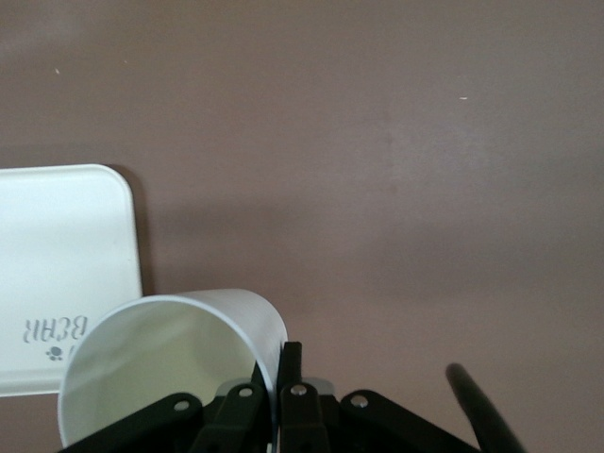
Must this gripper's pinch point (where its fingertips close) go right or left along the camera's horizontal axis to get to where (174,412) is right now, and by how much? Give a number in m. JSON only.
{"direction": "left", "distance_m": 0.027}

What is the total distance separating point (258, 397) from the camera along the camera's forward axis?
0.114 metres

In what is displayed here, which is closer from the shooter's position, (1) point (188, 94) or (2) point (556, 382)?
(1) point (188, 94)

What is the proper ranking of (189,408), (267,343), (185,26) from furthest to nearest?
1. (185,26)
2. (267,343)
3. (189,408)

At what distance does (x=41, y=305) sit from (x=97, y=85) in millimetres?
221

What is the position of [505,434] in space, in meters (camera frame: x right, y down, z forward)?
(0.079, 0.081, 0.141)

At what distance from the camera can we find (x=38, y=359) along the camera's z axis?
362mm

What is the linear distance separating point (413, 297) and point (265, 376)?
265 mm

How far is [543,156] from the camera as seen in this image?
35.1 cm

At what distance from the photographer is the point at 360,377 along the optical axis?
1.214 feet

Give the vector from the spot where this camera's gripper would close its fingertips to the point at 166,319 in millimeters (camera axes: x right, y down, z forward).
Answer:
(-64, -10, 35)

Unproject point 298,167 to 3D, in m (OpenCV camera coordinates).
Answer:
(-0.005, -0.058, 0.349)

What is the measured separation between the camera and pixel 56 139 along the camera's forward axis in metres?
0.343

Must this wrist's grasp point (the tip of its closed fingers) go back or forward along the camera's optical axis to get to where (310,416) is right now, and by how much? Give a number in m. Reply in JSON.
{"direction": "back", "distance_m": 0.063}

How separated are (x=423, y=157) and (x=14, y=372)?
0.457 m

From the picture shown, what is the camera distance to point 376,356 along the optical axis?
0.368 meters

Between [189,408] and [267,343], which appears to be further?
[267,343]

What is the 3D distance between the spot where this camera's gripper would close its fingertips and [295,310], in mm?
200

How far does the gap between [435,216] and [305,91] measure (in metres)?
0.173

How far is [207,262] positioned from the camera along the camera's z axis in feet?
1.172

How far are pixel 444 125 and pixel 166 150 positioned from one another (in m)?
0.265

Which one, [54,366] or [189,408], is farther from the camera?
[54,366]

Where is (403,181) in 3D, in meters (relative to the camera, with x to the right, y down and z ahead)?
(0.095, -0.045, 0.352)

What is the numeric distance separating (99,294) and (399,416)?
1.123ft

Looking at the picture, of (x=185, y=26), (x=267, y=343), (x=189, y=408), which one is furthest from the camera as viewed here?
(x=185, y=26)

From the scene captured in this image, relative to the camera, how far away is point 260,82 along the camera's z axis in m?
0.341

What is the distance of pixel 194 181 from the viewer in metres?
0.349
